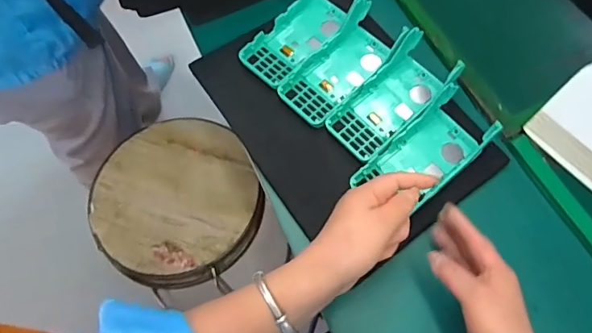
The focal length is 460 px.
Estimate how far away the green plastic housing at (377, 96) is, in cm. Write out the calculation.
Edge pixels: (421, 32), (329, 131)
Actual span ≈ 16.5 cm
Apparent span = √((421 − 329)² + (131 − 32)²) = 135 px
Distance from the camera = focal length × actual span / apparent span = 460 × 16.5 / 135 = 56.2 cm
